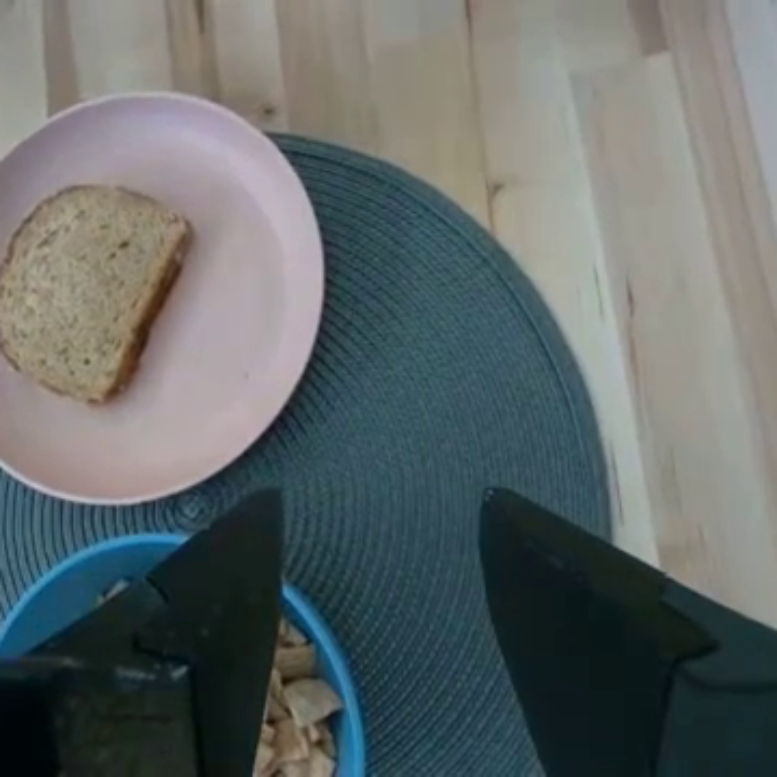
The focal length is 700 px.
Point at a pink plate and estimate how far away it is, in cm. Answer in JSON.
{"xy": [273, 305], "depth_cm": 32.7}
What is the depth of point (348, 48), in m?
0.346
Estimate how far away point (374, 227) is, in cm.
32.9
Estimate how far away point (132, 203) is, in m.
0.336
